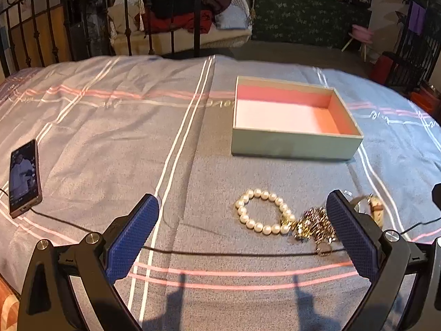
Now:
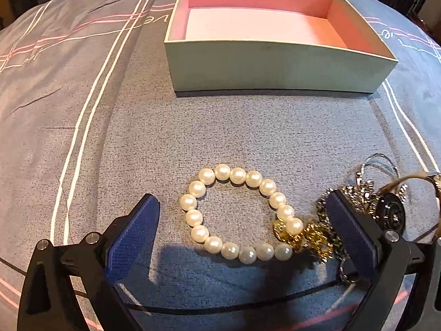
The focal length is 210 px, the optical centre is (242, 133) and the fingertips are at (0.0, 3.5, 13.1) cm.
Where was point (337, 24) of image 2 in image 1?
[333, 113]
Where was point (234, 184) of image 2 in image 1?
[263, 199]
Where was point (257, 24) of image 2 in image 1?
[281, 115]
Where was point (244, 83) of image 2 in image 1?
[271, 152]
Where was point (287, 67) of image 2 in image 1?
[296, 145]
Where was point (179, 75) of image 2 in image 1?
[237, 145]
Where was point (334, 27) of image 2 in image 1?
[332, 115]
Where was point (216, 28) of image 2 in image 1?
[255, 116]
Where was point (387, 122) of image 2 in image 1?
[358, 176]
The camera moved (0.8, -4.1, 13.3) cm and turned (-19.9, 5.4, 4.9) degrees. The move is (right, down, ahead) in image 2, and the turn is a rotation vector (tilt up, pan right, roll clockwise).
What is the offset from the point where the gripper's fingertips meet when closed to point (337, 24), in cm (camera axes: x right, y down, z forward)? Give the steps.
Match in image 1: (333, 113)
Lens distortion: too large to triangulate
Estimated depth ≈ 23.4 cm
Right of the camera ≈ 12.8 cm
Down from the camera ≈ -14.8 cm
Offset = (right, down, depth) − fingertips = (12.8, -14.8, 23.4) − (0.0, 3.5, 13.1) = (12.8, -18.3, 10.3) cm
Is that point where the fingertips would close? no
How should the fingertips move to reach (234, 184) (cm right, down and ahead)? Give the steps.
Match in image 1: (263, 199)
Lens distortion: small
Without the rotation = (263, 199) rotated by (19.9, -5.4, -4.9) degrees = (245, 123)
Parallax in y = 123 − 184 = -61 px
Pixels from centre = 123 − 133 = -10 px
Depth = (focal length × move down − pixels from centre × move ahead) / parallax = (210 × (-4.1) − (-10) × 13.3) / (-61) = (-861 − (-133)) / (-61) = -728 / (-61) = 11.9 cm
Right of the camera = (x − centre x) × depth / focal length = (234 − 242) × 11.9 / 210 = -0.5 cm
Down from the camera = (y − centre y) × depth / focal length = (184 − 133) × 11.9 / 210 = 2.9 cm
Offset = (right, down, depth) − fingertips = (-0.5, 2.9, 11.9) − (0.0, 3.5, 13.1) = (-0.5, -0.6, -1.2) cm
Is that point where the fingertips would close? yes
